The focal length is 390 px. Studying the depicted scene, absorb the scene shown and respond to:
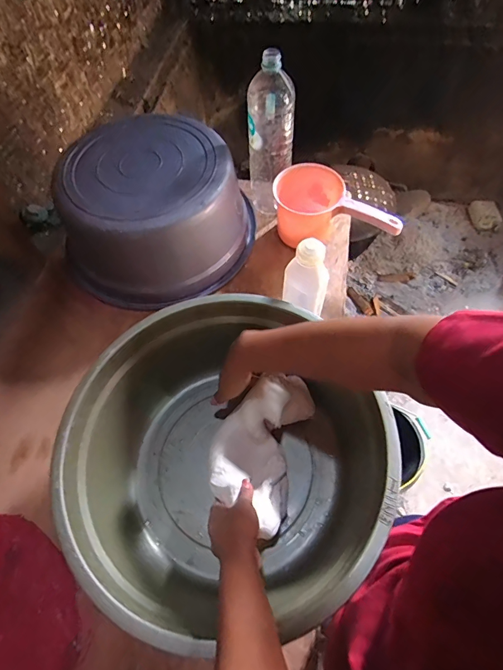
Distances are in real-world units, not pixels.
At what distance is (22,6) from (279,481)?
3.673 feet

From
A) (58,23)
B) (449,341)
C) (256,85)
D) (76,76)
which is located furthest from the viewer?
(76,76)

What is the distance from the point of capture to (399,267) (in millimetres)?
1977

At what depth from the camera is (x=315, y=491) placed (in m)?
0.603

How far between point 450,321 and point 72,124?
122.7 cm

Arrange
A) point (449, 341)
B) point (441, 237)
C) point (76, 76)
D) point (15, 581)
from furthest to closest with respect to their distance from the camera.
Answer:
point (441, 237), point (76, 76), point (15, 581), point (449, 341)

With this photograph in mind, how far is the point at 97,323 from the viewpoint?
77.0cm

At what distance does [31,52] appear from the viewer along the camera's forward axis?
0.911 metres

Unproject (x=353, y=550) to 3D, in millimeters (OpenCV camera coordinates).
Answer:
(121, 255, 460)

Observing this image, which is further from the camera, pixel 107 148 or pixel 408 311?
pixel 408 311

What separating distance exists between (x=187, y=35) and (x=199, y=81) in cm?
20.7

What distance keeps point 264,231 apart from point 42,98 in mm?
684

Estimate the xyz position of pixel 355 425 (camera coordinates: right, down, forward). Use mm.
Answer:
(161, 139, 600)

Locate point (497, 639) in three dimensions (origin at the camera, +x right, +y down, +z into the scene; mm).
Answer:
(134, 165, 211)

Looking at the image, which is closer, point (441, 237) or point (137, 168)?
point (137, 168)

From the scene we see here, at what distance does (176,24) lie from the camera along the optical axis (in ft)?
5.082

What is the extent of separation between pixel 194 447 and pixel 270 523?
197 mm

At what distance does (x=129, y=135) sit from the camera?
29.37 inches

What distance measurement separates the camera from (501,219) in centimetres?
224.3

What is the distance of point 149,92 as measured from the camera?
1.351 m

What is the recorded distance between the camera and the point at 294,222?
776 mm

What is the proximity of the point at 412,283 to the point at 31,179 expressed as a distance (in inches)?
66.56
